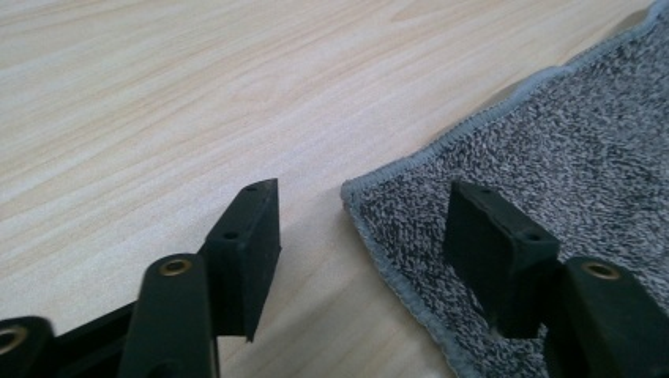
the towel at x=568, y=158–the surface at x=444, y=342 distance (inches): 3.2
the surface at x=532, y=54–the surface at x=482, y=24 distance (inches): 1.1
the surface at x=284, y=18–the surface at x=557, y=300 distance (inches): 5.9
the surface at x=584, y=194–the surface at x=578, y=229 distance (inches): 0.6
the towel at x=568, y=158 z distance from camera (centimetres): 12.3
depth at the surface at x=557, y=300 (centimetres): 6.5
